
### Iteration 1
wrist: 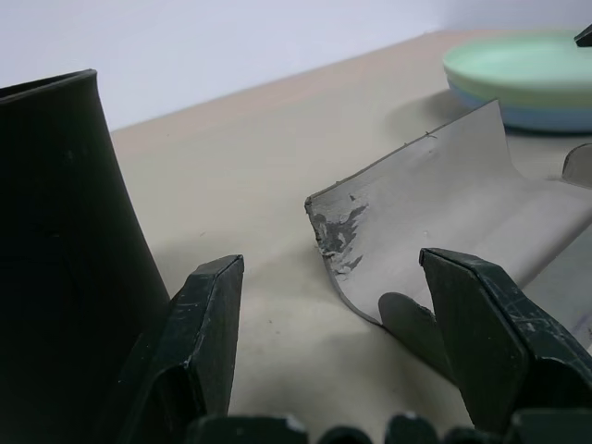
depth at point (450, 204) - 0.186 m.

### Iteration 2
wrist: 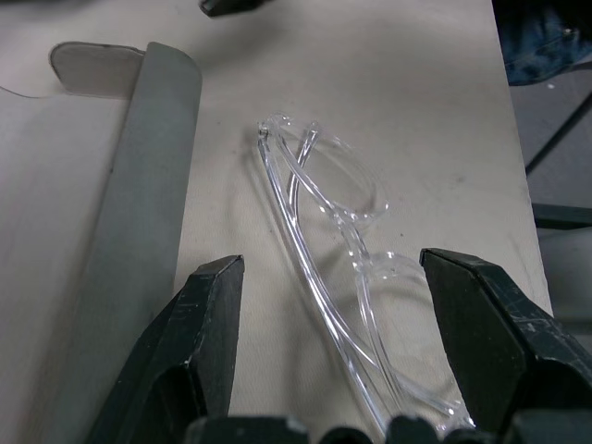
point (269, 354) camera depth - 0.123 m.
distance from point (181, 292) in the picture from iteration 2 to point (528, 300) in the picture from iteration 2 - 0.069 m.
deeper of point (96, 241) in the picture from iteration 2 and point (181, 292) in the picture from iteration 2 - Point (96, 241) in the picture from iteration 2.

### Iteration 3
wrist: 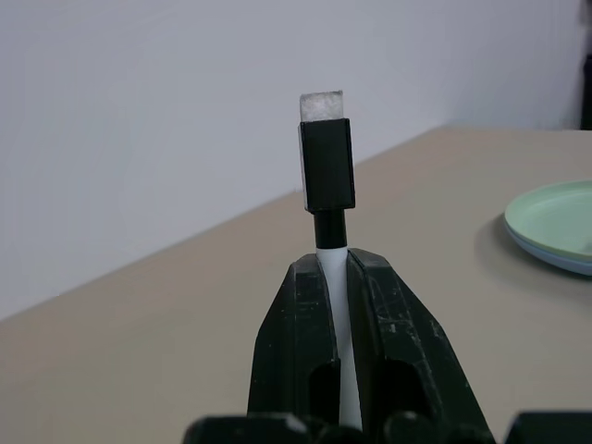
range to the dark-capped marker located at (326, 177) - 0.093 m.
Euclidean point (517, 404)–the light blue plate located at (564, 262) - 0.156 m.
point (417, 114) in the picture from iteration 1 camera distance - 0.351 m.
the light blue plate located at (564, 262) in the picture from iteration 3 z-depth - 0.334 m.
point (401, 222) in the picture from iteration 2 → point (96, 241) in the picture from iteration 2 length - 0.111 m.
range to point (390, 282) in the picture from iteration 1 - 0.160 m.
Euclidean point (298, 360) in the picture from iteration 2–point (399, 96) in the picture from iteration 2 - 0.141 m.
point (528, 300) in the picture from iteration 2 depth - 0.070 m.
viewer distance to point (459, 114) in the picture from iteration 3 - 0.856 m.
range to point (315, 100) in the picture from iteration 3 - 0.095 m.
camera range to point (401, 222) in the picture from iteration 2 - 0.150 m.
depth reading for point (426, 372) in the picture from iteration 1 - 0.125 m.
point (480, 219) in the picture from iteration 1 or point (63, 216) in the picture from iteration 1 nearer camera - Point (63, 216) in the picture from iteration 1.
